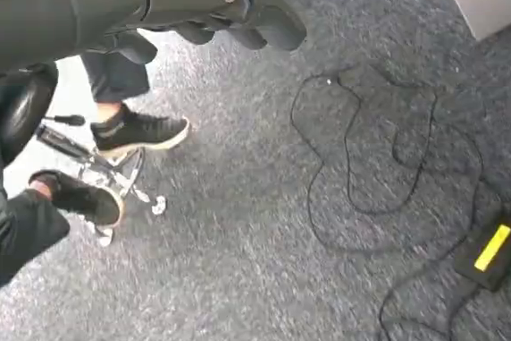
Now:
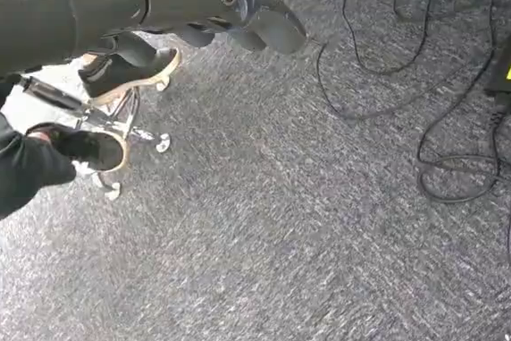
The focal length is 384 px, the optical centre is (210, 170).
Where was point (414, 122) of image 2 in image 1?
[385, 272]
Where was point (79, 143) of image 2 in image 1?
[78, 199]
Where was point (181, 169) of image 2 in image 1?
[170, 238]
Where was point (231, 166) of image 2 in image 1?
[215, 253]
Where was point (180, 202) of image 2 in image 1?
[162, 271]
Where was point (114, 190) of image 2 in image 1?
[106, 236]
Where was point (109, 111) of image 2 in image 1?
[114, 162]
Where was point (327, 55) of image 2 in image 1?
[323, 172]
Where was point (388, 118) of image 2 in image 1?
[363, 259]
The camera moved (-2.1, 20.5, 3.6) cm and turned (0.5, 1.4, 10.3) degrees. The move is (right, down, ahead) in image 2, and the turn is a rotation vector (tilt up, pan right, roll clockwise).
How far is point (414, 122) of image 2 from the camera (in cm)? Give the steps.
Same point in image 1: (385, 272)
Lens distortion: small
Without the rotation = (385, 272) rotated by (-0.5, -1.4, -10.3) degrees = (390, 243)
Disparity in y = 243 − 122 = 121 px
Pixels from centre = 243 − 170 = 73 px
Depth = (focal length × move down − pixels from centre × move ahead) ÷ disparity = (384 × 20.5 − 73 × 3.6) ÷ 121 = (7872 − 262.8) ÷ 121 = 7609.2 ÷ 121 = 62.9 cm
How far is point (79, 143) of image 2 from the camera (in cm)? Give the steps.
Same point in image 1: (78, 199)
Lens distortion: small
Without the rotation = (78, 199) rotated by (-0.5, -1.4, -10.3) degrees = (75, 227)
Disparity in y = 227 − 143 = 84 px
Pixels from centre = 227 − 170 = 57 px
Depth = (focal length × move down − pixels from centre × move ahead) ÷ disparity = (384 × 20.5 − 57 × 3.6) ÷ 84 = (7872 − 205.2) ÷ 84 = 7666.8 ÷ 84 = 91.3 cm
